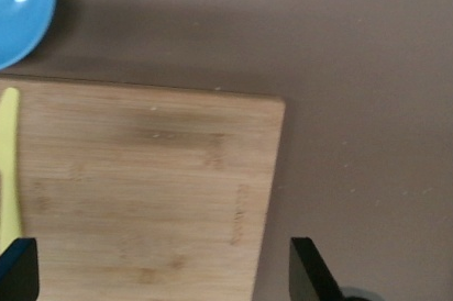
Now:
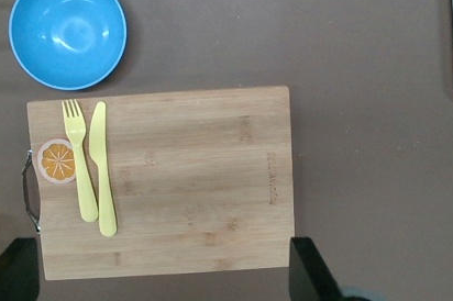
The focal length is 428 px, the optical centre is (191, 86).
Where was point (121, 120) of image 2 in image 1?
[40, 116]
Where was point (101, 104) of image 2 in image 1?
[12, 91]
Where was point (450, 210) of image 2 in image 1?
[443, 268]
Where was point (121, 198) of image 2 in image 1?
[32, 216]
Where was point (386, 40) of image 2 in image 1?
[428, 56]
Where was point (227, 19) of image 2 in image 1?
out of view
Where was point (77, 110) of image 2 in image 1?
out of view
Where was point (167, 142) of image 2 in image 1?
[104, 154]
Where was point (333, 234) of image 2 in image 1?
hidden
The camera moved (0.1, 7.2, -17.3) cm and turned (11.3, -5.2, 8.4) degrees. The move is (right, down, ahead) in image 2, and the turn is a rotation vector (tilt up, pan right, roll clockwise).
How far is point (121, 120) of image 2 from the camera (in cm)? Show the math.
Match in image 1: (40, 116)
Lens distortion: small
Without the rotation = (40, 116) rotated by (-11.3, 5.2, -8.4) degrees = (90, 220)
Shift in y = 220 - 120 = 100 px
Pixels from centre = 220 - 86 = 134 px
Depth = (focal length * move down - pixels from centre * move ahead) / shift = (428 * 7.2 - 134 * (-17.3)) / 100 = (3081.6 - (-2318.2)) / 100 = 5399.8 / 100 = 54.0 cm
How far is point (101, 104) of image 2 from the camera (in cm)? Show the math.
Match in image 1: (12, 91)
Lens distortion: small
Without the rotation = (12, 91) rotated by (-11.3, 5.2, -8.4) degrees = (61, 198)
Shift in y = 198 - 104 = 94 px
Pixels from centre = 198 - 86 = 112 px
Depth = (focal length * move down - pixels from centre * move ahead) / shift = (428 * 7.2 - 112 * (-17.3)) / 94 = (3081.6 - (-1937.6)) / 94 = 5019.2 / 94 = 53.4 cm
